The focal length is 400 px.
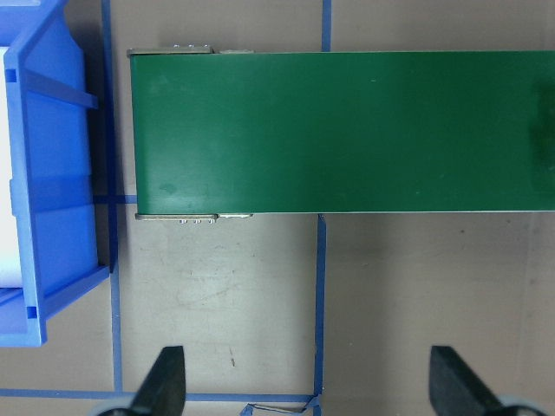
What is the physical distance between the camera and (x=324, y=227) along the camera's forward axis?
0.46 metres

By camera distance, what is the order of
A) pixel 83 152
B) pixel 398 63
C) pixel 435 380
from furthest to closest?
pixel 83 152
pixel 398 63
pixel 435 380

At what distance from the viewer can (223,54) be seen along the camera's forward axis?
37.4cm

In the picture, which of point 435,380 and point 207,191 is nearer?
point 435,380

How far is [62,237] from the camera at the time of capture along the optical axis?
38.9cm

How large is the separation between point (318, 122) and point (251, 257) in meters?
0.18

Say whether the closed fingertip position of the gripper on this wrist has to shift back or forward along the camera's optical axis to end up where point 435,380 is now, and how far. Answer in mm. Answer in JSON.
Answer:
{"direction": "back", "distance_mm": 20}

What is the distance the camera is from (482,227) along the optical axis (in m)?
0.46

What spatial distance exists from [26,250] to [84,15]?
10.62 inches

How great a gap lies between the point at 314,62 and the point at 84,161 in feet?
0.87

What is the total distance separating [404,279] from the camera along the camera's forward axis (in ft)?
1.53

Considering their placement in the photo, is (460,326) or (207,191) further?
(460,326)

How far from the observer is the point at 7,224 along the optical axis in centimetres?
43.7

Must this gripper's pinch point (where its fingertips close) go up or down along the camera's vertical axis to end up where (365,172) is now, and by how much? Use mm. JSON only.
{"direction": "up", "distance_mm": 94}

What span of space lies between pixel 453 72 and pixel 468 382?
1.089ft

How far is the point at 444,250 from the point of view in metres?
0.46

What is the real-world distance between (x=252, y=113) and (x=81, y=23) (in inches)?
9.03

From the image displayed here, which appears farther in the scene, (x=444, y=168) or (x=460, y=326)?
(x=460, y=326)

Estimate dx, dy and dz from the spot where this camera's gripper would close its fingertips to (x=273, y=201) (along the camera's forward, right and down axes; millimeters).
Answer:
(228, -18, -65)

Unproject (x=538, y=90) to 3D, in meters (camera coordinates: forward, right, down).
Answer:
(0.378, 0.244, -0.112)

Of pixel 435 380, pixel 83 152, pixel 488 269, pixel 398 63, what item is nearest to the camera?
pixel 435 380

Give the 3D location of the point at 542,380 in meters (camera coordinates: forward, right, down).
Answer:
(0.479, 0.315, 0.205)

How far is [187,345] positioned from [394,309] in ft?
0.81

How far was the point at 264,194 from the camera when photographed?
1.273 ft

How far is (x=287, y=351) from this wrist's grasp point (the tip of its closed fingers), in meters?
0.34

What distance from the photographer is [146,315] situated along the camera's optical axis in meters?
0.47

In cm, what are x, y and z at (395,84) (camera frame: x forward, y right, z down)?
(37.7, 10.9, -11.7)
